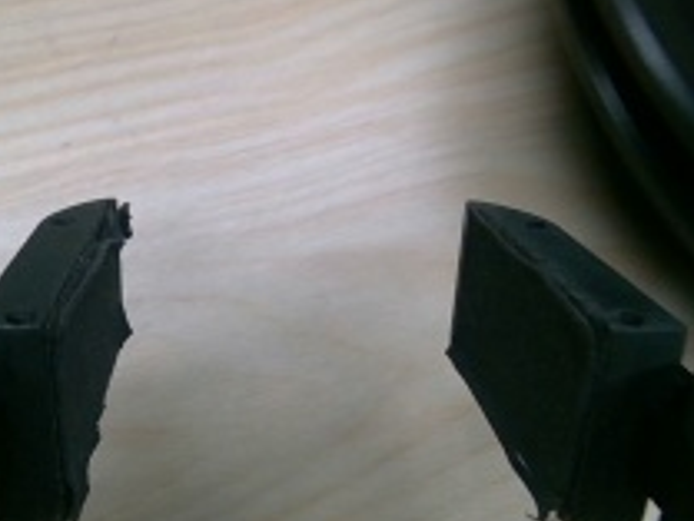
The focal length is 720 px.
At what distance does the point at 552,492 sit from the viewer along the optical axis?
0.082 meters

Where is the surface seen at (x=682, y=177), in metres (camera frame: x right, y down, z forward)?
(0.052, -0.013, 0.123)

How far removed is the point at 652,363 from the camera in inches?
2.97

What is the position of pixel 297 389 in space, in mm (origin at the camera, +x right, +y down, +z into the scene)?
(-9, 22, 127)

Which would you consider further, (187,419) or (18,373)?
(187,419)

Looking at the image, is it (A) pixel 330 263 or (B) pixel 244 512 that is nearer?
(B) pixel 244 512

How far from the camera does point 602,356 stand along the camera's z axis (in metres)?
0.075

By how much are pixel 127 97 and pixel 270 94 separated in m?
0.030

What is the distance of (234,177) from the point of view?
141 millimetres

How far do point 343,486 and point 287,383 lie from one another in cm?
1.9

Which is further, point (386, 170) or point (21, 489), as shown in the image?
point (386, 170)

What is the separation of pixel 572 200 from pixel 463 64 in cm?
3.8

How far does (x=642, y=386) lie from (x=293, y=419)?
63mm

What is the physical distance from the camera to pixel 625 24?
0.403ft

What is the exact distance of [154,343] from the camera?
0.125m

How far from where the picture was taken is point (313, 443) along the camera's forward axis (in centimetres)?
12.4

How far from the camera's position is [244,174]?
0.142m

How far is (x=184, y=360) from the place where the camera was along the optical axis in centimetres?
12.5

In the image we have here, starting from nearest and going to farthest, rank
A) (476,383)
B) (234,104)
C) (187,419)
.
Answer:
1. (476,383)
2. (187,419)
3. (234,104)

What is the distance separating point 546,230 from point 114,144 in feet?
0.283

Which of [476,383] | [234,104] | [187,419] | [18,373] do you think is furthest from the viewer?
[234,104]

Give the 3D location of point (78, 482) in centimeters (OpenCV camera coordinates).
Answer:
(-2.9, 2.4, 7.4)

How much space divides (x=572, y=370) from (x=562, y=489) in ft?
0.043
